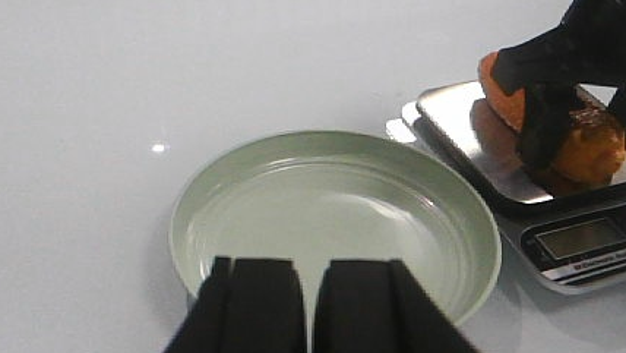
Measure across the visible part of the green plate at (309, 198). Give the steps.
Real size ~ 19.4 cm
Opposite edges: (173, 218), (496, 231)
Size in the image = sqrt((496 - 173)**2 + (231 - 218)**2) = 323 px
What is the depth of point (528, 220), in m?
0.447
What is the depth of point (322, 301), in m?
0.107
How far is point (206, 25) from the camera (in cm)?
71.0
